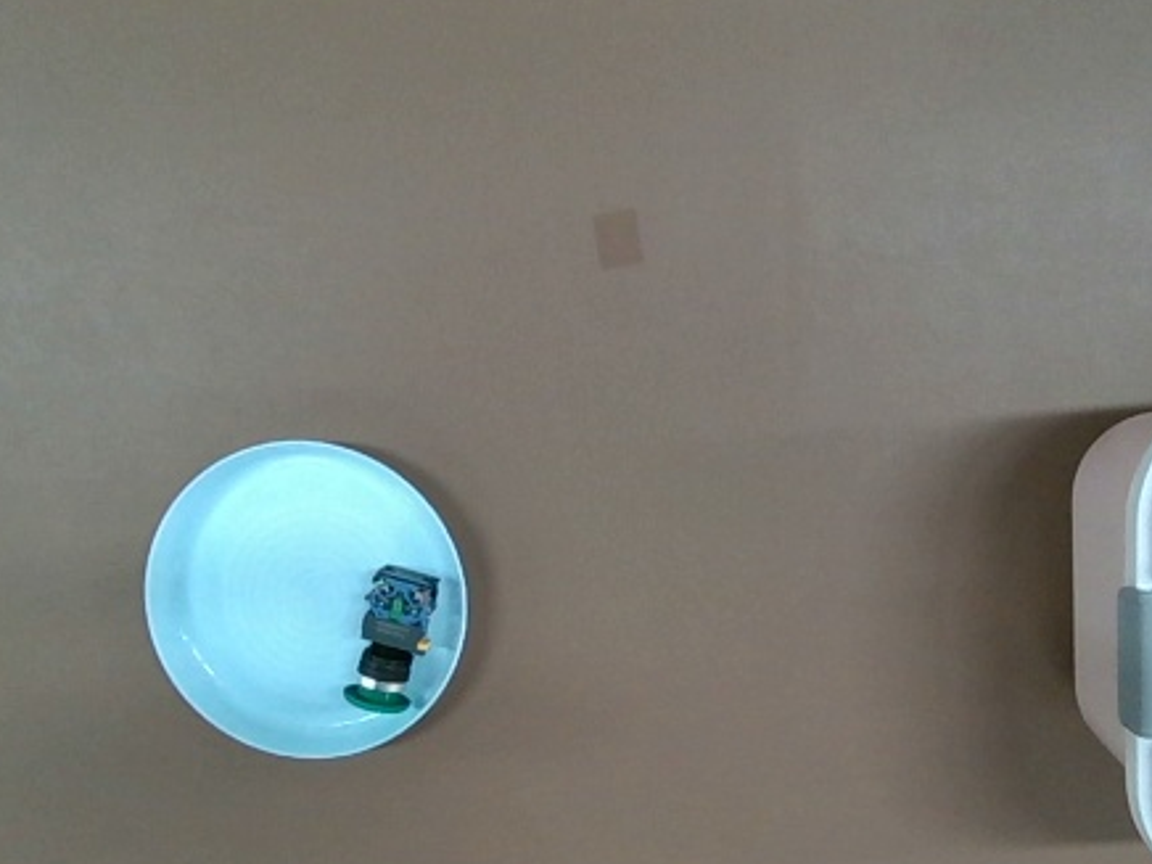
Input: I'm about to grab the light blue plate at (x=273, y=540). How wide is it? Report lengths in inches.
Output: 7.2 in
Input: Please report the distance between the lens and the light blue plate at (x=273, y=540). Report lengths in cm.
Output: 58.9 cm
